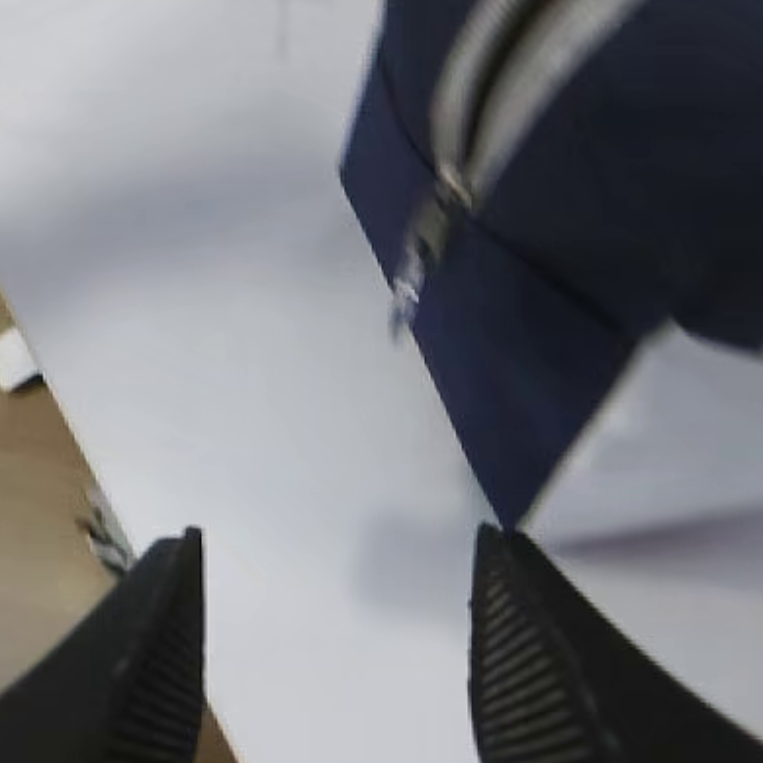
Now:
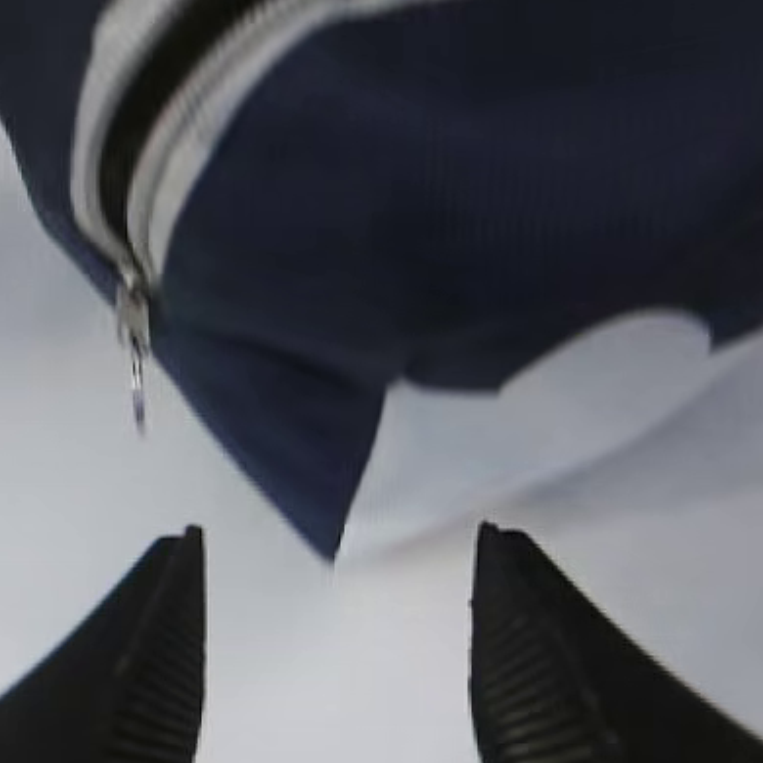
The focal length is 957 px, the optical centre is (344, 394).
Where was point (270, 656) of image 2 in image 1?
[424, 600]
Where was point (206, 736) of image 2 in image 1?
[348, 649]
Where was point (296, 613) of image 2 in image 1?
[457, 571]
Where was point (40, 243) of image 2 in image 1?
[326, 194]
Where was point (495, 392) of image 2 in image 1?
[757, 351]
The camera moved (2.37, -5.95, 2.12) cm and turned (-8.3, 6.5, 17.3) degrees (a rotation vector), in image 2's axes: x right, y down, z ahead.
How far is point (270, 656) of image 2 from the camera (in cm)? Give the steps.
Match in image 1: (424, 600)
Lens distortion: small
With the camera's turn undone = (424, 600) rotated by (8.3, -6.5, -17.3) degrees = (352, 443)
Shift in y = 443 - 656 = -213 px
Pixels from centre = 443 - 394 = 49 px
Depth = (focal length * move down - pixels from centre * move ahead) / shift = (957 * (-5.95) - 49 * 2.12) / (-213) = (-5694.15 - 103.88) / (-213) = -5798.03 / (-213) = 27.2 cm
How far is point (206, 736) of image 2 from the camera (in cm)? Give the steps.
Match in image 1: (348, 649)
Lens distortion: small
With the camera's turn undone = (348, 649) rotated by (8.3, -6.5, -17.3) degrees = (295, 511)
Shift in y = 511 - 736 = -225 px
Pixels from centre = 511 - 394 = 117 px
Depth = (focal length * move down - pixels from centre * move ahead) / shift = (957 * (-5.95) - 117 * 2.12) / (-225) = (-5694.15 - 248.04) / (-225) = -5942.19 / (-225) = 26.4 cm
